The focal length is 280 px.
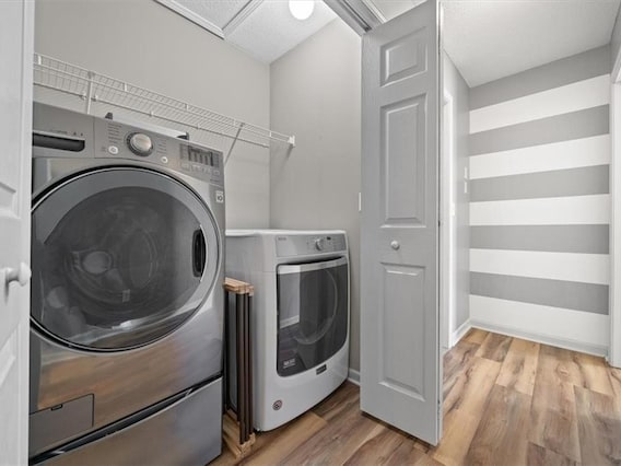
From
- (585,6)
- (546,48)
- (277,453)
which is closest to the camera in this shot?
(277,453)

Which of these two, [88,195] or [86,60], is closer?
[88,195]

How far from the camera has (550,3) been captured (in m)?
1.83

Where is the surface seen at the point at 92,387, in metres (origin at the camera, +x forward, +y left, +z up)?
(0.85, 0.67, -0.48)

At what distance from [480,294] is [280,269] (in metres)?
2.39

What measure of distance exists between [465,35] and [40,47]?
8.69ft

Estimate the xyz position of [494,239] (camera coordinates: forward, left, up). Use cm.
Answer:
(274, -179, -6)

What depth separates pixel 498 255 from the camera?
107 inches

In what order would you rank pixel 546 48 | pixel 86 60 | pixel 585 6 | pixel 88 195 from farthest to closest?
1. pixel 546 48
2. pixel 585 6
3. pixel 86 60
4. pixel 88 195

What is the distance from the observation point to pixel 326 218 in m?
1.96

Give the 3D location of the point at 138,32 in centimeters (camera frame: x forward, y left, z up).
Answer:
(163, 102, 119)

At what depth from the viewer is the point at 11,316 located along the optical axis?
17.0 inches

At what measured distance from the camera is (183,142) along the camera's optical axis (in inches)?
41.8

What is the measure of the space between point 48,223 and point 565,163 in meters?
3.35

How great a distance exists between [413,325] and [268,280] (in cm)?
71

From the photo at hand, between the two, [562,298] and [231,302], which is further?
[562,298]

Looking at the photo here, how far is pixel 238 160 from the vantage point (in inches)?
83.9

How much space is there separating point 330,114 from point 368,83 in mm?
518

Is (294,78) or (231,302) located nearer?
(231,302)

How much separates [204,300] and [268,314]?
0.32 m

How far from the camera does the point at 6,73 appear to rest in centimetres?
40

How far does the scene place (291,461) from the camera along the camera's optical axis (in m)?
1.18

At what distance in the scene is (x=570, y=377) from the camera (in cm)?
189
